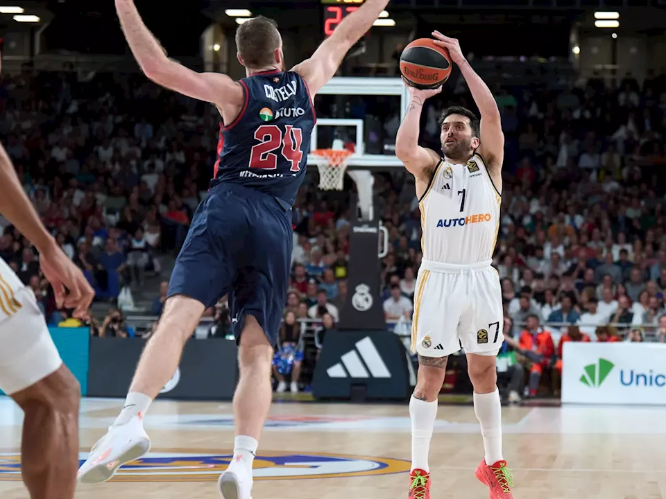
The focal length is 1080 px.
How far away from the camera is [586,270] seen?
19.6 m

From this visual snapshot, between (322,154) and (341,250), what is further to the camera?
(341,250)

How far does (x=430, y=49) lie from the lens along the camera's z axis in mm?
6797

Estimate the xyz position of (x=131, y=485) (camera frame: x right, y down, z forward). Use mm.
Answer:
(-1297, 1522, 7022)

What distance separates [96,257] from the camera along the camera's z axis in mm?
21941

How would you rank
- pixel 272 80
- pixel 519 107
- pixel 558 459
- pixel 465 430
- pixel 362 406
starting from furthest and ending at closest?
pixel 519 107, pixel 362 406, pixel 465 430, pixel 558 459, pixel 272 80

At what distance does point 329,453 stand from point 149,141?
60.4ft

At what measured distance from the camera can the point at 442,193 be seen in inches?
262

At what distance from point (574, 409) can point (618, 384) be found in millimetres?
1385

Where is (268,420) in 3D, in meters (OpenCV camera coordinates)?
(-0.76, 2.01, 12.75)

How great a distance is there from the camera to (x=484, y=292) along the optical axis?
21.5ft

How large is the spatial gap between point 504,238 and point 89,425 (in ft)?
40.0

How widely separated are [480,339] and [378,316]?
9181 mm

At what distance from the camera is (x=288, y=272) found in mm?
5306

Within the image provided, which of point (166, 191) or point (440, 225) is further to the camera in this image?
point (166, 191)

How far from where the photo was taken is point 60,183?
2500cm

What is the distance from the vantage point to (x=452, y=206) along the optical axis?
6.63 meters

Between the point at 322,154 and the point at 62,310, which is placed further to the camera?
the point at 62,310

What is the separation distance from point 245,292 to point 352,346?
35.0 feet

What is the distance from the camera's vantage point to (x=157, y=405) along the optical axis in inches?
602

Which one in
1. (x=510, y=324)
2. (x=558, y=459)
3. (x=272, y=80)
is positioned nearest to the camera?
(x=272, y=80)

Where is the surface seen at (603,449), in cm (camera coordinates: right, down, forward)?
(245, 182, 973)

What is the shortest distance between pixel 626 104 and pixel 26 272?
14409 millimetres
